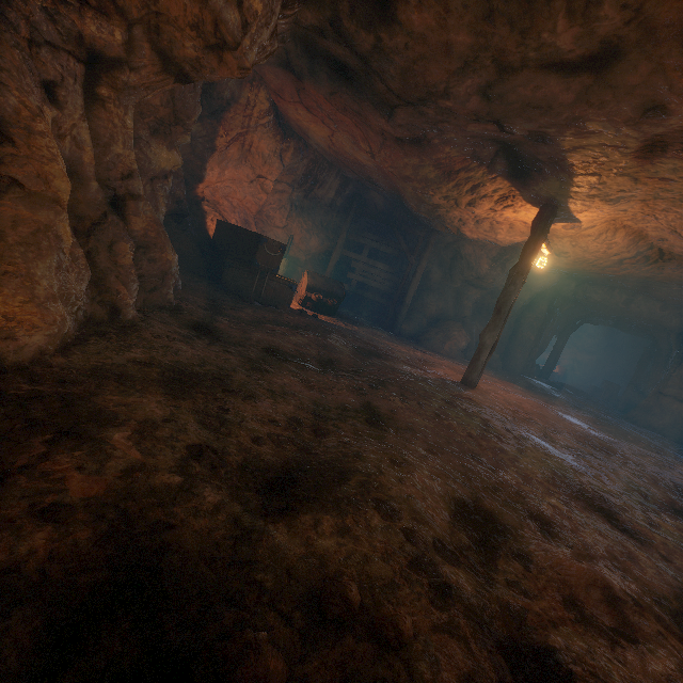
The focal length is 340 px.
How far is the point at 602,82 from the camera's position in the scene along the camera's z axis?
13.2 ft

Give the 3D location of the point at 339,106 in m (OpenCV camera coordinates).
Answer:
(-0.03, -4.99, 7.25)

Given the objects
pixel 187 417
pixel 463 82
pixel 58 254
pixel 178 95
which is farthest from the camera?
pixel 178 95

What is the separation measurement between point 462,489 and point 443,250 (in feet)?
43.7

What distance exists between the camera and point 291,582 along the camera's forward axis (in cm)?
155

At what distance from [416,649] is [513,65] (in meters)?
5.76

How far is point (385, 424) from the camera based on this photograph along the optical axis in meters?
4.09

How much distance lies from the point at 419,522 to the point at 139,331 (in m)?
3.59

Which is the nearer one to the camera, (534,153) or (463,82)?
(463,82)

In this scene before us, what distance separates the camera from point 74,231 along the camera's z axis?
3941 millimetres

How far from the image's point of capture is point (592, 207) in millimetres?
7715

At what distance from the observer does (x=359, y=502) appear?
2.24 meters

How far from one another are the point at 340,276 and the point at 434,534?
14706mm

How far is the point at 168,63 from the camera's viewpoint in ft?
13.6

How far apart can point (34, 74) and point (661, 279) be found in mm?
14804

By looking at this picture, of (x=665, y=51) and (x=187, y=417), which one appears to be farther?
(x=665, y=51)

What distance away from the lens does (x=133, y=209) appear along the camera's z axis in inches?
188

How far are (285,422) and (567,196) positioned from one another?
7978 mm

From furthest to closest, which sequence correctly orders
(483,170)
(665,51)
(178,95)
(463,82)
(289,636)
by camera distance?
(483,170) → (178,95) → (463,82) → (665,51) → (289,636)

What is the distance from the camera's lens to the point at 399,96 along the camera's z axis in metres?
5.55

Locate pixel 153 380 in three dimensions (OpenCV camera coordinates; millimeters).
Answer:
(-1636, 338, 2967)

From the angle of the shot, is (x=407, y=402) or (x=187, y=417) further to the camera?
(x=407, y=402)

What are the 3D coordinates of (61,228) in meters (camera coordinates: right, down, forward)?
(-2.44, -0.98, 2.97)
